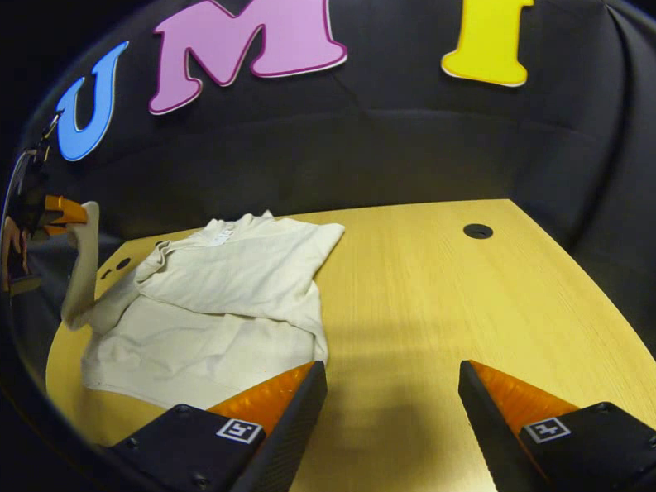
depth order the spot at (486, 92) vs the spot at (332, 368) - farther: the spot at (486, 92)
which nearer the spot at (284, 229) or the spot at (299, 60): the spot at (299, 60)
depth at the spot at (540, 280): 28.0 centimeters
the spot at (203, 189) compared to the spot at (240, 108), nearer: the spot at (240, 108)
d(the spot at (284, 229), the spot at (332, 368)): 33.7 centimeters
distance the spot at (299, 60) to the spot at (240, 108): 13.7 centimeters
